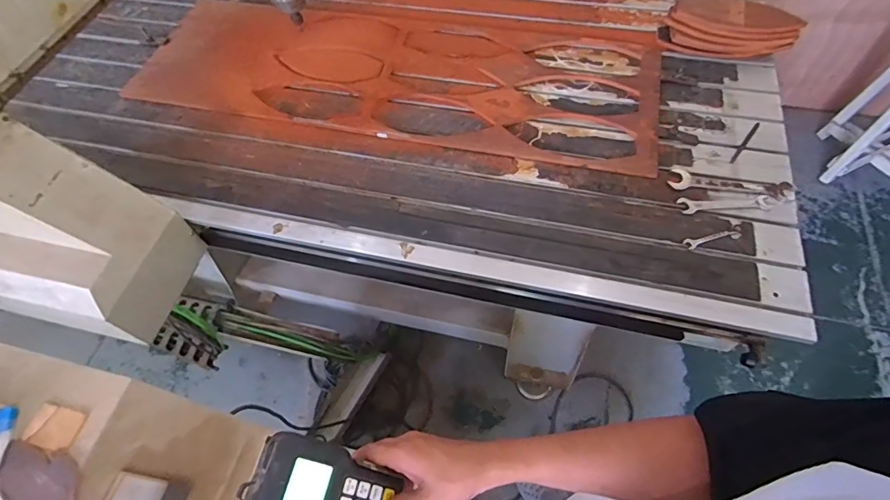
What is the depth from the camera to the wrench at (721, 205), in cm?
99.0
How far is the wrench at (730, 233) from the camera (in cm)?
94.0
